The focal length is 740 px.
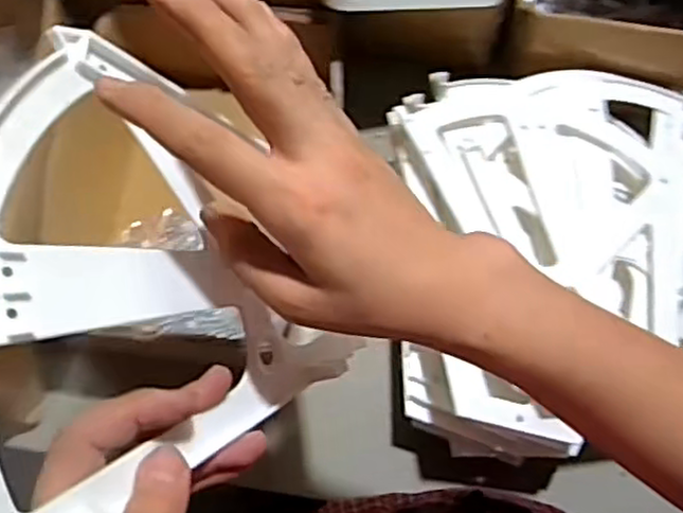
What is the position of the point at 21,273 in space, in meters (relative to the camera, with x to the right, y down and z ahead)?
(-0.117, 0.007, 0.283)

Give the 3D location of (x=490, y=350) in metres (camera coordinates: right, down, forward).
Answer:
(0.067, 0.042, 0.327)

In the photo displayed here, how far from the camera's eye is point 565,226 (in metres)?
0.565

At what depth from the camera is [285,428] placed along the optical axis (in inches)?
24.31

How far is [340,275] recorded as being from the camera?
30.6 cm

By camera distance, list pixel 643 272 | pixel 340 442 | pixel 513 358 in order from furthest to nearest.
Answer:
pixel 340 442 > pixel 643 272 > pixel 513 358

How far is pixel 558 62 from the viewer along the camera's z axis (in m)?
0.673

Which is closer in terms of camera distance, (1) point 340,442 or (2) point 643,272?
(2) point 643,272

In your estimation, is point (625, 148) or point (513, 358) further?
point (625, 148)

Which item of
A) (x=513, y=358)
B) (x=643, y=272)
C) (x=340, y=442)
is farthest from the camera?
(x=340, y=442)

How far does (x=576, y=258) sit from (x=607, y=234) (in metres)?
0.038

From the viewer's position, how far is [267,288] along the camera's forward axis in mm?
322

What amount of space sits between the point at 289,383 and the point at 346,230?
125 mm

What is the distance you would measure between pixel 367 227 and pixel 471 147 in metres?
0.305

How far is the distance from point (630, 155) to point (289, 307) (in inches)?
15.78

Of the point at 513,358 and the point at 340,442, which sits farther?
the point at 340,442

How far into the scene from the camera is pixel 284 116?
0.300 metres

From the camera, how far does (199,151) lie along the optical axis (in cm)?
29.6

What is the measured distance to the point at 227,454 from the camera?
349 mm

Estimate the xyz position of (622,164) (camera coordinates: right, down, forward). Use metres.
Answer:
(0.231, -0.074, 0.603)

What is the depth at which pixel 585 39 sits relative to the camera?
0.632 m

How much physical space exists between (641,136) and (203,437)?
46.3 centimetres

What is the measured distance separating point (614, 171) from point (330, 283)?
1.245 ft
